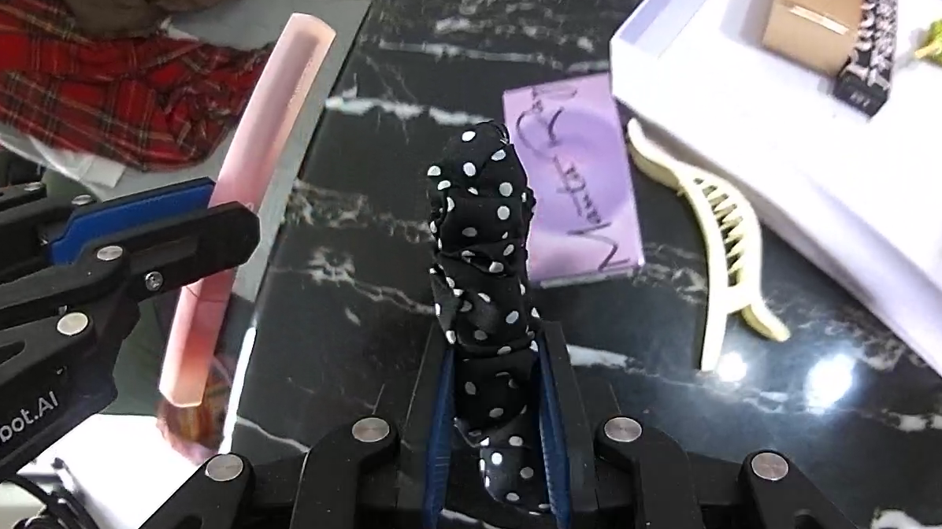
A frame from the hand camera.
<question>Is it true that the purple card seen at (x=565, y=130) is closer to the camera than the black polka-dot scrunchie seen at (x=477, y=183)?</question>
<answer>no</answer>
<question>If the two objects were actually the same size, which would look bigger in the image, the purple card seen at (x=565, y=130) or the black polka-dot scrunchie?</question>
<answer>the black polka-dot scrunchie</answer>
